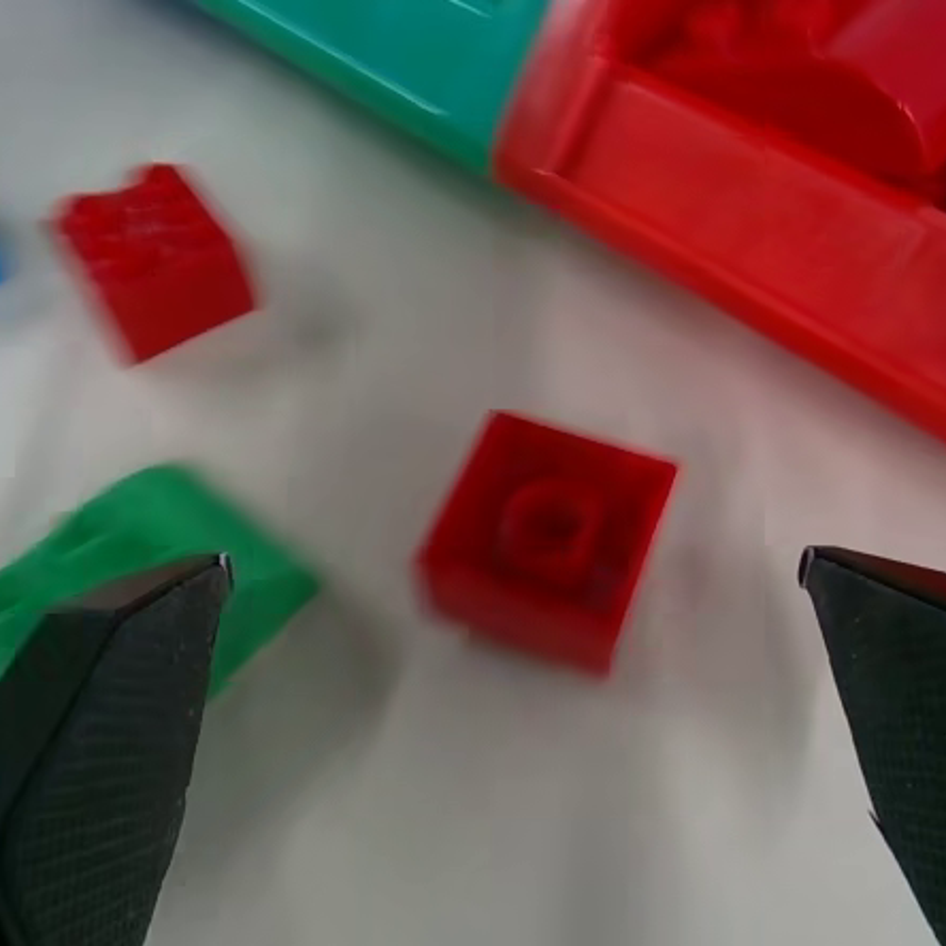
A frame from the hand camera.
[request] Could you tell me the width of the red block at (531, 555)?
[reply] 30 millimeters
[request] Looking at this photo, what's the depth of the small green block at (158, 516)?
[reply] 129 millimeters
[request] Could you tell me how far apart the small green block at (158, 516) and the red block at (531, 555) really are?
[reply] 57 millimeters
